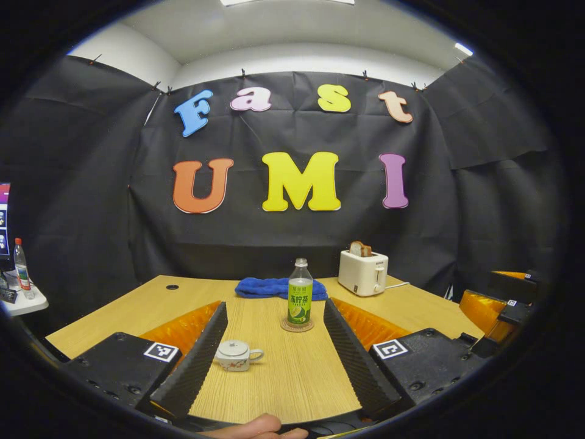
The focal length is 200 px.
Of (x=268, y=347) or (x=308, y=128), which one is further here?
(x=308, y=128)

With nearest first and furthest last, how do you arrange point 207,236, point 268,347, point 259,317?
point 268,347 < point 259,317 < point 207,236

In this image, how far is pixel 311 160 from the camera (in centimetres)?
84.1

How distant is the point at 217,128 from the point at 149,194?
527 mm

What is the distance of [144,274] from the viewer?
75.4 cm

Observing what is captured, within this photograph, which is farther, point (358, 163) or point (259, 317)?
point (358, 163)

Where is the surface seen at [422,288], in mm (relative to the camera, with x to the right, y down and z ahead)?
(706, 406, 808)

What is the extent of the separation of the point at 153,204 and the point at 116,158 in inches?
14.61

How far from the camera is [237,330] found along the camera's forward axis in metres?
0.396

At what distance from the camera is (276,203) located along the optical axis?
82.3cm

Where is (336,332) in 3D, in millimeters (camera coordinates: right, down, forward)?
(32, 84, 107)

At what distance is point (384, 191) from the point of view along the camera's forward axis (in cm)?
81.9

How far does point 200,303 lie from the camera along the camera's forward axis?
521 mm

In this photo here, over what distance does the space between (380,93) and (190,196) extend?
51.07 inches

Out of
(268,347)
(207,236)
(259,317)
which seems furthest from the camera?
(207,236)

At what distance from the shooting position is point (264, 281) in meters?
0.685

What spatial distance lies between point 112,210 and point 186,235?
432 millimetres

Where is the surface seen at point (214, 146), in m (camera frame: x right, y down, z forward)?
(-0.381, -0.425, 0.861)

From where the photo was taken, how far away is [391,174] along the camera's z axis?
2.689 feet

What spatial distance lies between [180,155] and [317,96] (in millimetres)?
839

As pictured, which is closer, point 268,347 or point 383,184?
point 268,347

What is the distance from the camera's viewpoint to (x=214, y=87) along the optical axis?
0.903 m

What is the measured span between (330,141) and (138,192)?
101.0cm
